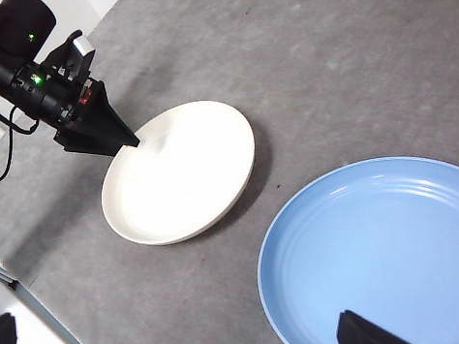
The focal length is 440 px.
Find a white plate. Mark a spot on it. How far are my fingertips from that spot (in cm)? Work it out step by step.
Where the fingertips would meet: at (180, 325), depth ≈ 12.3 cm
White plate: at (172, 185), depth ≈ 52.5 cm
Ahead = object depth - fingertip depth = 52.5 - 12.3 = 40.2 cm
Right of the fingertips ≈ -0.6 cm
Down from the fingertips ≈ -7.2 cm
Straight-line distance = √(ahead² + right² + down²) = √(40.2² + (-0.6)² + (-7.2)²) = 40.8 cm
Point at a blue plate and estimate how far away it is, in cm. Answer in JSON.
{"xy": [377, 240], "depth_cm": 37.2}
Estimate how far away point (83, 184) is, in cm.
61.5
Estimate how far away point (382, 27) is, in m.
0.494
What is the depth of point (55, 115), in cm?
46.4
